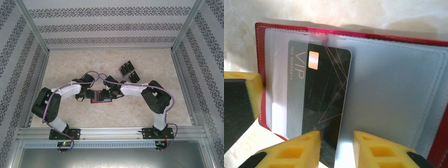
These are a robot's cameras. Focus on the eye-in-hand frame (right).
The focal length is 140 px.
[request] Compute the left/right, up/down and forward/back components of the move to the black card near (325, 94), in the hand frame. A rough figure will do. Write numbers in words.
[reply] Eight millimetres to the left, twenty-six millimetres up, fourteen millimetres forward.
